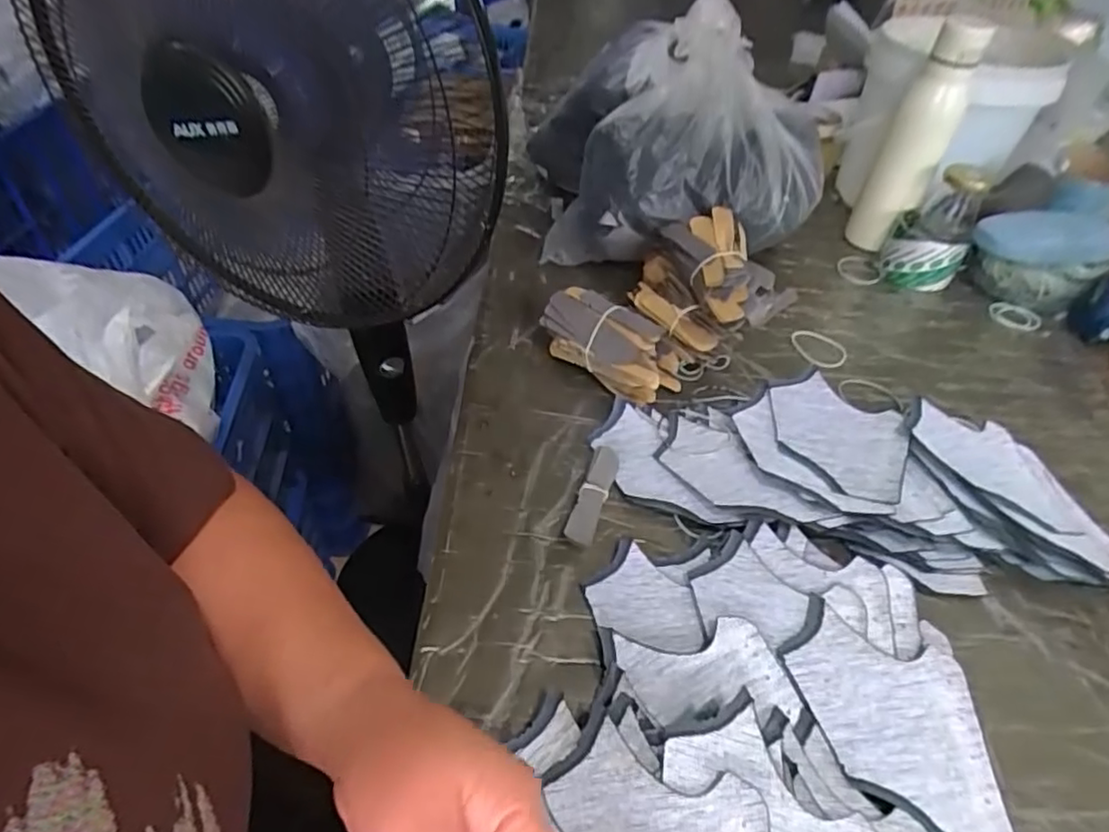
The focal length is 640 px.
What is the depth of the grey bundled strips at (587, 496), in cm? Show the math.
Edges: (609, 447), (574, 544)
Real span: about 7.7 cm
Apparent span = sqrt((609 - 574)^2 + (544 - 447)^2) = 103 px
Distance = focal length * real span / apparent span = 640 * 7.7 / 103 = 47.8 cm
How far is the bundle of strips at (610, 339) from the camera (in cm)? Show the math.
Edges: (546, 304), (681, 385)
Real span: about 14.1 cm
Apparent span = sqrt((681 - 546)^2 + (385 - 304)^2) = 157 px
Distance = focal length * real span / apparent span = 640 * 14.1 / 157 = 57.5 cm
